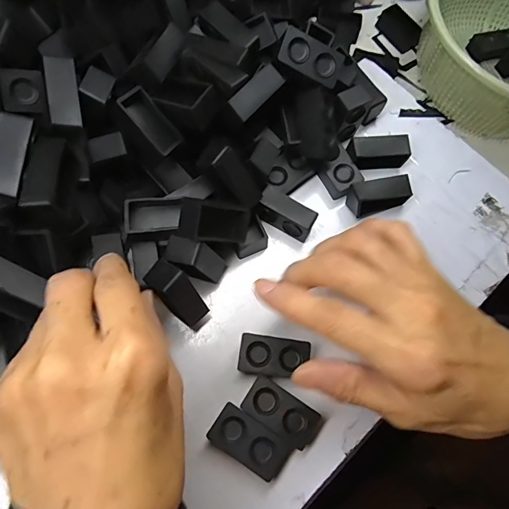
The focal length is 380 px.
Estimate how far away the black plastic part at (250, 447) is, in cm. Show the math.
Endpoints: (215, 420), (283, 466)
True size ≈ 4.8 cm
Apparent size = sqrt((283 - 215)^2 + (466 - 420)^2) = 82 px
Distance from the camera = focal length * true size / apparent size = 380 * 4.8 / 82 = 22.2 cm
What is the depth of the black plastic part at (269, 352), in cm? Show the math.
Endpoints: (239, 349), (309, 359)
True size ≈ 4.4 cm
Apparent size = sqrt((309 - 239)^2 + (359 - 349)^2) = 71 px
Distance from the camera = focal length * true size / apparent size = 380 * 4.4 / 71 = 23.5 cm
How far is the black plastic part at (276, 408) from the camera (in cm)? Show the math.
Endpoints: (249, 389), (316, 436)
True size ≈ 4.9 cm
Apparent size = sqrt((316 - 249)^2 + (436 - 389)^2) = 82 px
Distance from the camera = focal length * true size / apparent size = 380 * 4.9 / 82 = 22.7 cm
